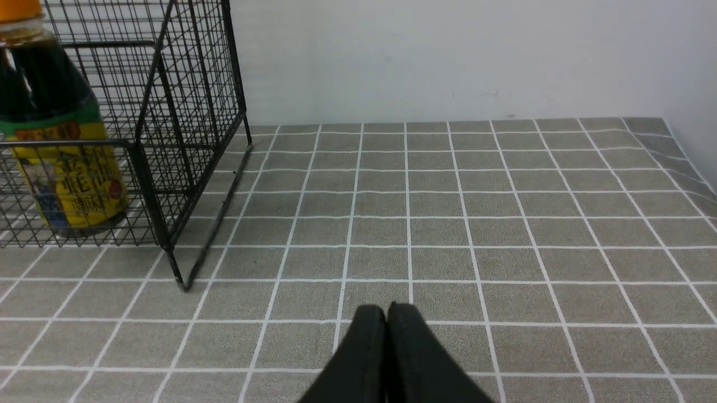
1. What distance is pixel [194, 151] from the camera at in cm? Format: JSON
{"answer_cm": 48.7}
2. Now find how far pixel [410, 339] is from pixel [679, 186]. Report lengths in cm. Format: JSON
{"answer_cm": 45.8}
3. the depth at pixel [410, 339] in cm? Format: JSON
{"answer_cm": 9.6}
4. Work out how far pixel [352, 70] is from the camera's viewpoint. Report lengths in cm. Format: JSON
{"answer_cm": 55.9}
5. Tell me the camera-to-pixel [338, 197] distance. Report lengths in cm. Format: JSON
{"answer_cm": 46.4}
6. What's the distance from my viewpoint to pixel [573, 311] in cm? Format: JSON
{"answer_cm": 33.6}
